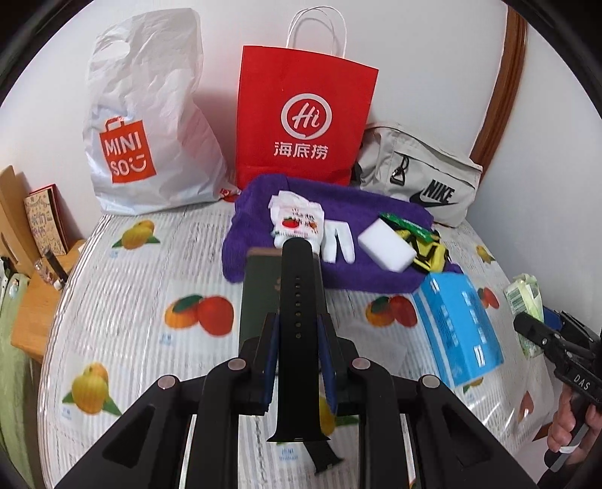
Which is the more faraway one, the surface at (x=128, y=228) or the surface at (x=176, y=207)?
The surface at (x=176, y=207)
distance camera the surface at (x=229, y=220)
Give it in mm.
357 mm
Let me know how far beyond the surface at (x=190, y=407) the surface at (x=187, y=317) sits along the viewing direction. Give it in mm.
176 mm
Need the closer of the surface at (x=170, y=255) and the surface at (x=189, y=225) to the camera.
The surface at (x=170, y=255)
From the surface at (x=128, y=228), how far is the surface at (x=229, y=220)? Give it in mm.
178 mm
